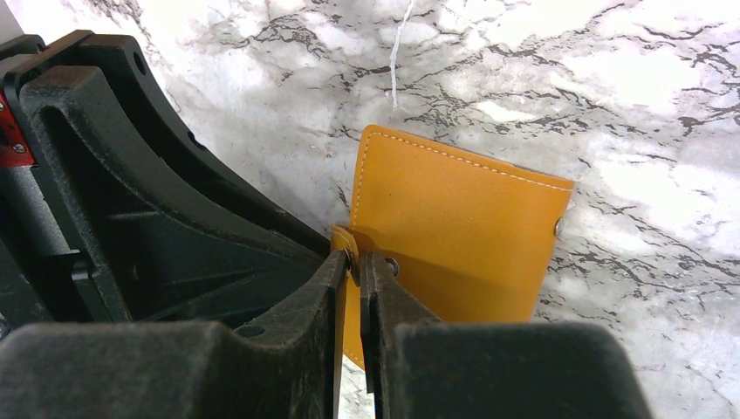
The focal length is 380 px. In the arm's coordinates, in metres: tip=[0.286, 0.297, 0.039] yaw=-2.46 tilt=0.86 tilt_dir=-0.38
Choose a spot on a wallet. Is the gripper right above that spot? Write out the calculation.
Wallet: pixel (458, 213)
Spot straight below the gripper: (384, 245)
Error right in the picture ≈ 0.039 m
Error up in the picture ≈ 0.020 m
Picture right, in the arm's axes = (cos(yaw), sin(yaw)) = (cos(-2.46), sin(-2.46)) = (-0.777, -0.630)
Picture up, in the arm's axes = (-sin(yaw), cos(yaw)) = (0.630, -0.777)
Move = error right × picture right + error up × picture up = 0.039 × (-0.777, -0.630) + 0.020 × (0.630, -0.777) = (-0.018, -0.040) m
Goal = tip + move = (0.286, 0.297) + (-0.018, -0.040) = (0.268, 0.257) m
Distance to move = √((-0.018)² + (-0.040)²) = 0.044 m
Lined up (within 0.02 m)? 0.044 ≥ 0.02, so no
